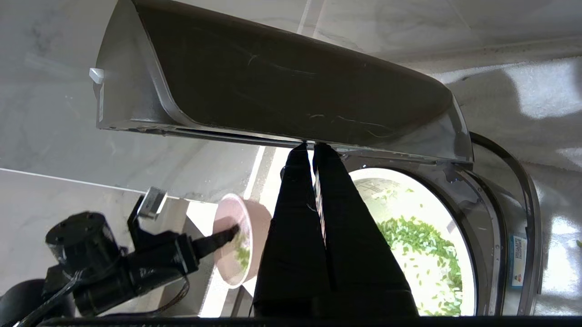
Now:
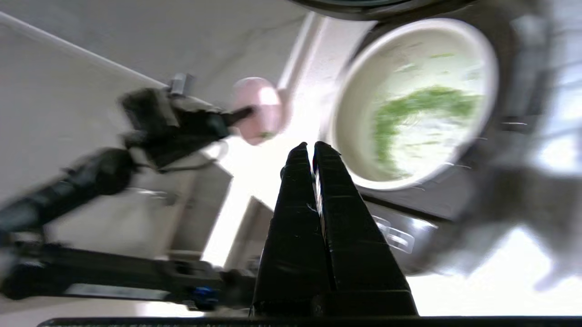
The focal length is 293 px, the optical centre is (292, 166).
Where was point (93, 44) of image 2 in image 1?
[36, 166]
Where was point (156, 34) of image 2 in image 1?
[109, 139]
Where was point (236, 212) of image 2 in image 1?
[222, 300]
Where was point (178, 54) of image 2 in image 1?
[137, 154]
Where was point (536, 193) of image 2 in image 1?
out of view
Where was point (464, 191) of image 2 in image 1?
out of view
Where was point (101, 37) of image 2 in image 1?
[45, 155]
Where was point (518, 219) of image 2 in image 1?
out of view
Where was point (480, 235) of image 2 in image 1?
out of view
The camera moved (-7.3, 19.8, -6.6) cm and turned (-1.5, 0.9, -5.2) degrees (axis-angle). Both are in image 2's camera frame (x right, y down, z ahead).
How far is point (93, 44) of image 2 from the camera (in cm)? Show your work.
In image 1: (36, 166)
Lens distortion: small
With the camera's turn undone = (36, 166) rotated by (1.5, -0.9, 5.2) degrees = (29, 135)
Disparity in y = 135 - 44 = 91 px
Pixels from centre = 135 - 166 = -31 px
Depth = (focal length * move down - pixels from centre * move ahead) / disparity = (293 * 19.8 - (-31) * (-6.6)) / 91 = (5801.4 - 204.6) / 91 = 5596.8 / 91 = 61.5 cm
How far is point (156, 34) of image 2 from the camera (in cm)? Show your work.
In image 1: (109, 139)
Lens distortion: small
With the camera's turn undone = (109, 139) rotated by (1.5, -0.9, 5.2) degrees = (105, 114)
Disparity in y = 114 - 34 = 80 px
Pixels from centre = 114 - 166 = -52 px
Depth = (focal length * move down - pixels from centre * move ahead) / disparity = (293 * 19.8 - (-52) * (-6.6)) / 80 = (5801.4 - 343.2) / 80 = 5458.2 / 80 = 68.2 cm
